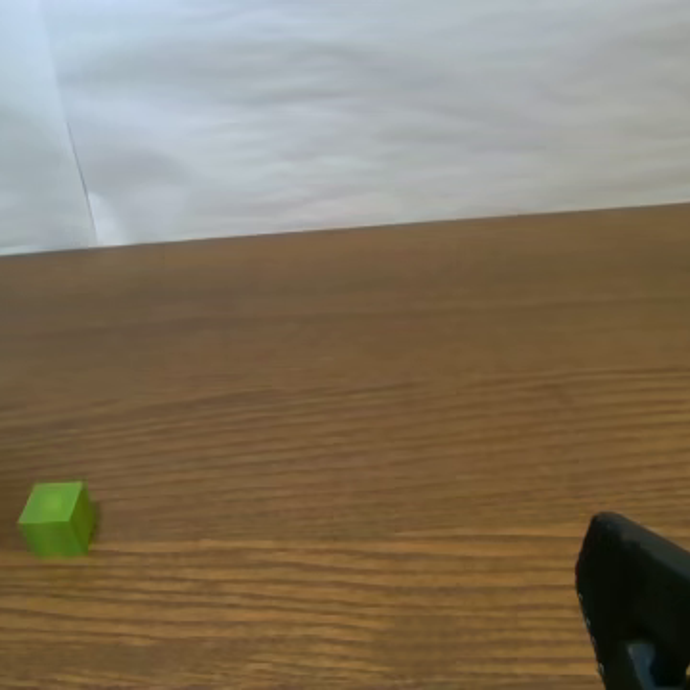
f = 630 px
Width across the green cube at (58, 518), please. About 4 centimetres across.
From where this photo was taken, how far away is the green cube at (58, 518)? Looks like 30 centimetres.
